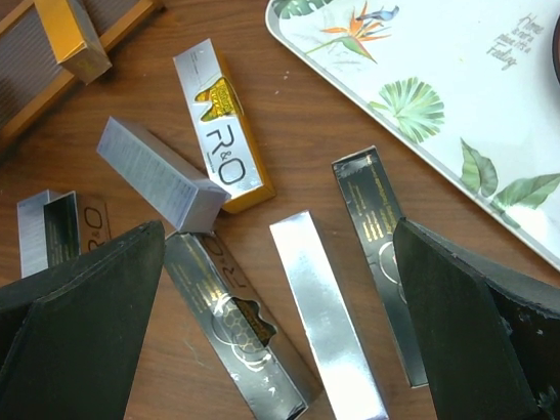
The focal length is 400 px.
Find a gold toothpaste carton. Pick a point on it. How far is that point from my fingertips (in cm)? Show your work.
Where the fingertips would meet: pixel (277, 229), depth ≈ 14.9 cm
Gold toothpaste carton: pixel (228, 145), depth ≈ 39.3 cm
Forward = object depth - fingertip depth = 39.3 - 14.9 = 24.4 cm
Right of the fingertips ≈ -5.0 cm
Down from the fingertips ≈ -5.2 cm
Distance = sqrt(forward^2 + right^2 + down^2) = sqrt(24.4^2 + (-5.0)^2 + (-5.2)^2) = 25.4 cm
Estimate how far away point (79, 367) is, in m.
0.089
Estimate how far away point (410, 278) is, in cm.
13.3
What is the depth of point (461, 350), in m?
0.095
